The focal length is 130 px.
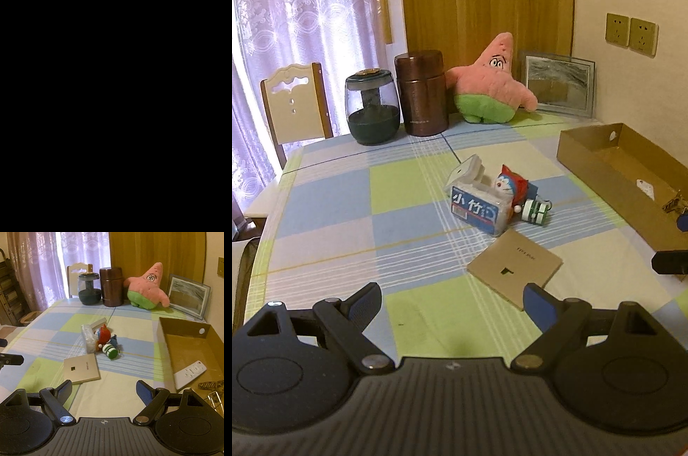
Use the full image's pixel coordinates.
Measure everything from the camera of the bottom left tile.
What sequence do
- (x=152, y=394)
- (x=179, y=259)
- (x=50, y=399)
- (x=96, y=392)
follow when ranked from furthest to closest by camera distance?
(x=179, y=259) → (x=96, y=392) → (x=152, y=394) → (x=50, y=399)

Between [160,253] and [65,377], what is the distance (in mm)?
665

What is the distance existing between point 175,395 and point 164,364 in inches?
9.00

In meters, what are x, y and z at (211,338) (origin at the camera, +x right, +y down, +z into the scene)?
(0.355, -0.028, 0.361)

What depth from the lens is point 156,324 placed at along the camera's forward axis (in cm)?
48.3

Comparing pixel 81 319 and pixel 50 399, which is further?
pixel 81 319

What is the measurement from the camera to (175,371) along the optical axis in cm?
30.0

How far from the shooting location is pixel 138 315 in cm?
54.1

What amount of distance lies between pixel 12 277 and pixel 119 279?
210.2 centimetres

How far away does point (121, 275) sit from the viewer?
54.4 cm

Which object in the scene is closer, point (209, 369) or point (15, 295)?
point (209, 369)

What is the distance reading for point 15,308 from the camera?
5.430ft

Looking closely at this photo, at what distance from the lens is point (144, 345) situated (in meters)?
0.39

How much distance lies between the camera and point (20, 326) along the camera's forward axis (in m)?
1.66

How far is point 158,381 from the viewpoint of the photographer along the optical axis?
11.26 inches

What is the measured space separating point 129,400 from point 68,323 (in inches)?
15.51

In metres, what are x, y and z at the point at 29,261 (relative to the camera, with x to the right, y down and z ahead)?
(-1.169, -1.235, 1.300)
